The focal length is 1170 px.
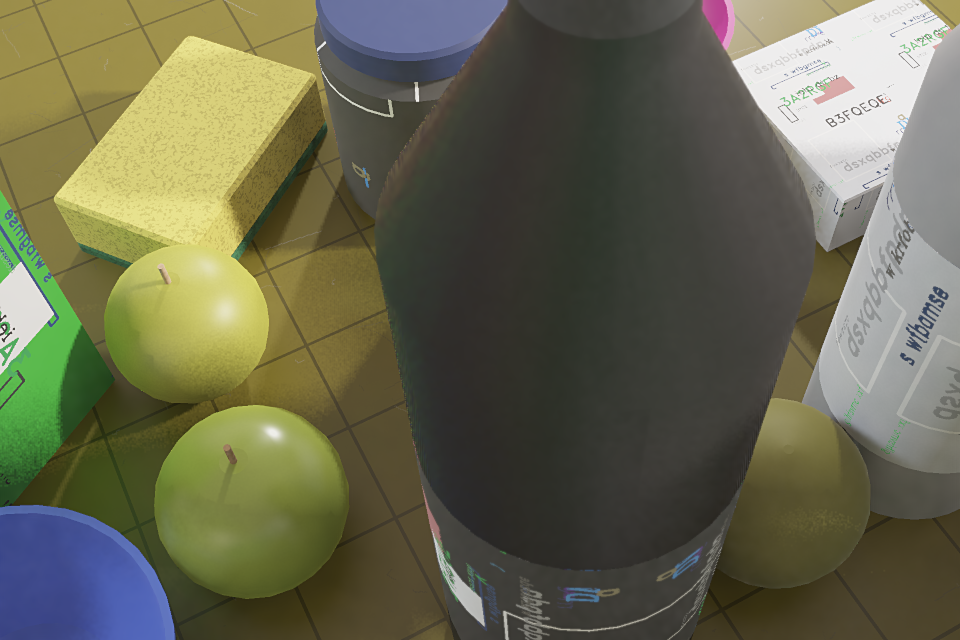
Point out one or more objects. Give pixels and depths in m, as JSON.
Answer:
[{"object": "ball", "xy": [797, 501], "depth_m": 0.382}]

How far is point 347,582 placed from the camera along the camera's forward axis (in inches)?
17.28

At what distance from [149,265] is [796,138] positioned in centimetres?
27.5

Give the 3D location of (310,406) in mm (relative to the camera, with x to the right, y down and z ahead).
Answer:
(-70, 36, 481)

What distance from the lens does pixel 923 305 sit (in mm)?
344

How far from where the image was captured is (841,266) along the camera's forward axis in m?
0.507

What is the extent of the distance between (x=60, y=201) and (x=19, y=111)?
0.109 meters

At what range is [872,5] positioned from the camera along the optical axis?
0.545m

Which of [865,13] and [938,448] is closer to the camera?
[938,448]

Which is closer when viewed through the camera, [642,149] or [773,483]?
[642,149]

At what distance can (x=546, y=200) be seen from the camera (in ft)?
0.632

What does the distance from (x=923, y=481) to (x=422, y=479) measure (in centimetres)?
20.8

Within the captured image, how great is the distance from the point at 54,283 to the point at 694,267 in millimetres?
302

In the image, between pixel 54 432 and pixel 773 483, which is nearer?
pixel 773 483

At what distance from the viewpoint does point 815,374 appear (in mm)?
441

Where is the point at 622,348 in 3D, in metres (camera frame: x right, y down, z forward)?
(0.025, 0.005, 0.204)

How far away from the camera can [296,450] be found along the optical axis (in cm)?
40.5

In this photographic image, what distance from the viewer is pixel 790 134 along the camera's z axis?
50.4 cm
